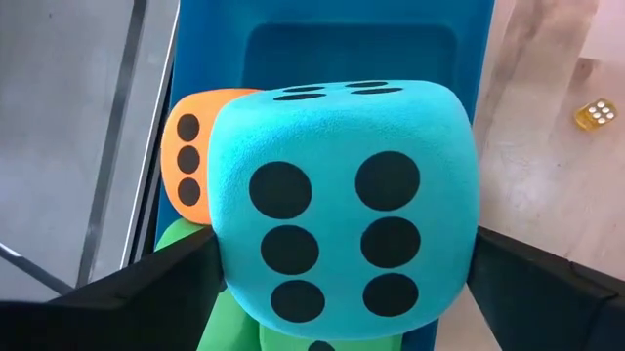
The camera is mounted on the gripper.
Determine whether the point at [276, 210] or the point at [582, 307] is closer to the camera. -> point at [582, 307]
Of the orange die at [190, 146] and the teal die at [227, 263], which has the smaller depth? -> teal die
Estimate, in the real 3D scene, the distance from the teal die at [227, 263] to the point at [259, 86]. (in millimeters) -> 195
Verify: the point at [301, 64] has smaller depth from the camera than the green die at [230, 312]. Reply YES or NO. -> NO
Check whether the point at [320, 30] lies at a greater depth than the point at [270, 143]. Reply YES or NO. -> YES
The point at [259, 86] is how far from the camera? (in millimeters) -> 260
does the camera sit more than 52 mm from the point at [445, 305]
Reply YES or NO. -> YES
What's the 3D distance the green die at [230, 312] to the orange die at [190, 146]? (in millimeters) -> 98
